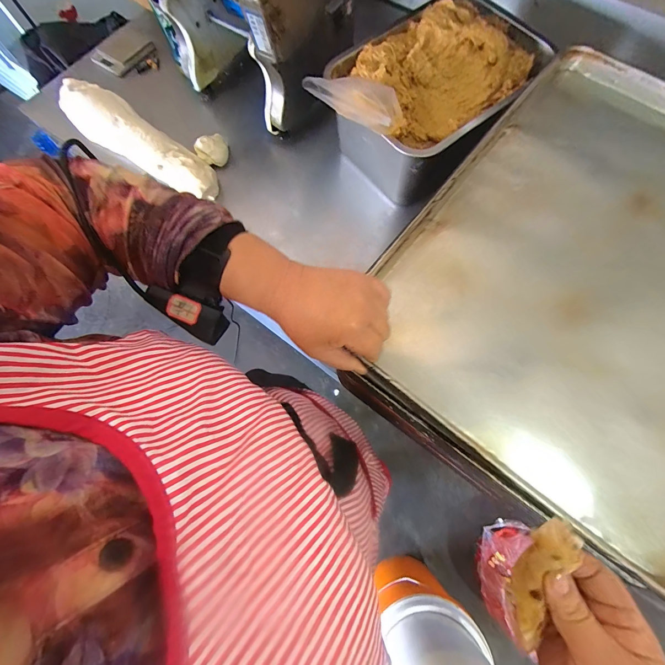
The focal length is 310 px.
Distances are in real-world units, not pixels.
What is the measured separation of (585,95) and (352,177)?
39.1cm

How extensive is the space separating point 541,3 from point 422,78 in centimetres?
40.7

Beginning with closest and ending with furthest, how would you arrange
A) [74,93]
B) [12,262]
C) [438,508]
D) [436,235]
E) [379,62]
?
1. [12,262]
2. [436,235]
3. [379,62]
4. [74,93]
5. [438,508]

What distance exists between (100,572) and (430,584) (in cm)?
103.2

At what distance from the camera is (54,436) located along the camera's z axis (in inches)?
6.30

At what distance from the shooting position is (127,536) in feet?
0.474

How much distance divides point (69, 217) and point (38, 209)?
0.017 m

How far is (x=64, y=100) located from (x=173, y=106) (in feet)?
0.709

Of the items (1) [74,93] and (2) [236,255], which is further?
(1) [74,93]

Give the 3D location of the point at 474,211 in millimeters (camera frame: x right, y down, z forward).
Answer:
(180, -153, 397)

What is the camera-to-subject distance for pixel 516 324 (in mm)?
347

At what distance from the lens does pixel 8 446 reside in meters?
0.144

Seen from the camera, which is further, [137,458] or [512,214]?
[512,214]

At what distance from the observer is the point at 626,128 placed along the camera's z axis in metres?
0.474

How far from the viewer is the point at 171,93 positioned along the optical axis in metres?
0.751

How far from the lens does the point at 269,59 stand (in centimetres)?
52.8

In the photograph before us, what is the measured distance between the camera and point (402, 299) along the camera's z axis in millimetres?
353

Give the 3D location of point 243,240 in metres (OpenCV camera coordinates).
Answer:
(-0.075, -0.078, 0.265)

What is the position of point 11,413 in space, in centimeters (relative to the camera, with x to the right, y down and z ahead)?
(-15.6, 3.9, 15.3)

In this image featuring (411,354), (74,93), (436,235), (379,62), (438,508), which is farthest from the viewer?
(438,508)

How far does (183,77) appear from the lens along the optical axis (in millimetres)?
708

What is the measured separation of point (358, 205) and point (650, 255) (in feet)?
1.539

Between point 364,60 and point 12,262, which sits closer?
point 12,262
